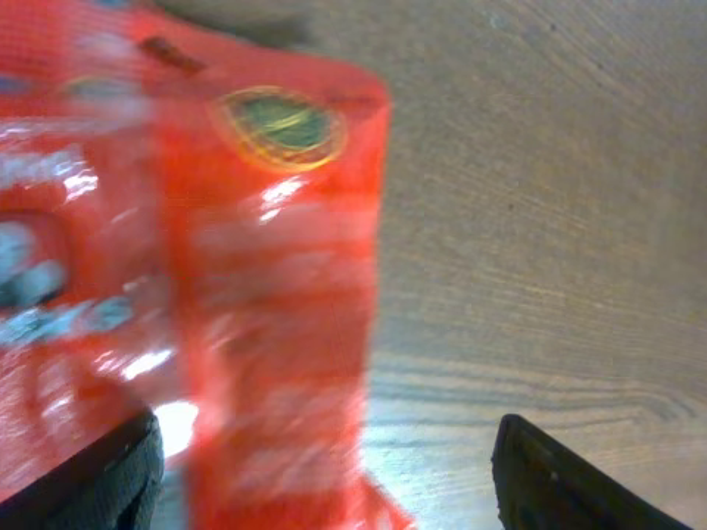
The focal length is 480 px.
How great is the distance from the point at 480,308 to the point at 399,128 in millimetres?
85

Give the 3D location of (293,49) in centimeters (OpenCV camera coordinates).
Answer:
(-1.8, -6.5, 14.2)

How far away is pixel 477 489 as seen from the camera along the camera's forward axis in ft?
0.718

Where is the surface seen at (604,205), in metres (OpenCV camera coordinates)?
(0.134, -0.032, 0.263)

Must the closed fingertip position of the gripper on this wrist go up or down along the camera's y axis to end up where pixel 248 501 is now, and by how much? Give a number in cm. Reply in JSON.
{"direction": "down", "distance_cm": 3.2}

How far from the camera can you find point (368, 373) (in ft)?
0.566

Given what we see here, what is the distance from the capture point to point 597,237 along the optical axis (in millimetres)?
261

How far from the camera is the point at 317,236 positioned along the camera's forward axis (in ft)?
0.445

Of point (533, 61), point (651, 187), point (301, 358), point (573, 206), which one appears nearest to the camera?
point (301, 358)

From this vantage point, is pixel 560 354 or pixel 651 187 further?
pixel 651 187

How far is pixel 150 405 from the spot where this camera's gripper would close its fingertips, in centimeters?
5.0

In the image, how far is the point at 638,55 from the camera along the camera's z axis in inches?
10.62

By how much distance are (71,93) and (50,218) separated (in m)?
0.027

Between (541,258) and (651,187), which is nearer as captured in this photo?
(541,258)

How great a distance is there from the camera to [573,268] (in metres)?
0.249

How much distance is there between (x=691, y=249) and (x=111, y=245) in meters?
0.373

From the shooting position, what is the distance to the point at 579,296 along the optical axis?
0.256 metres

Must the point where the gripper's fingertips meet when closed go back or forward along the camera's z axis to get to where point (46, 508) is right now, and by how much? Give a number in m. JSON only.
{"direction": "back", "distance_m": 0.038}

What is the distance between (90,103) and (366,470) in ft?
0.483

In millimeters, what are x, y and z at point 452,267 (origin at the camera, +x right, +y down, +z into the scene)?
(40, 1, 194)

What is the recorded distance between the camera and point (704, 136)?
0.335m

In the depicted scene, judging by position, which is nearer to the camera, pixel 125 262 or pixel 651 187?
pixel 125 262

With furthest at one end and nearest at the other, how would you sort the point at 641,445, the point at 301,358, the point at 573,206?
1. the point at 641,445
2. the point at 573,206
3. the point at 301,358

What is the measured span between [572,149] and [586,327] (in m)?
0.095

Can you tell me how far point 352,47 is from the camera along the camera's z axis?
0.508 feet

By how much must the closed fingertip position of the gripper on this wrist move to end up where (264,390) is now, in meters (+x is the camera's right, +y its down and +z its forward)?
(-0.019, 0.001, 0.039)

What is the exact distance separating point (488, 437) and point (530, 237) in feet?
0.306
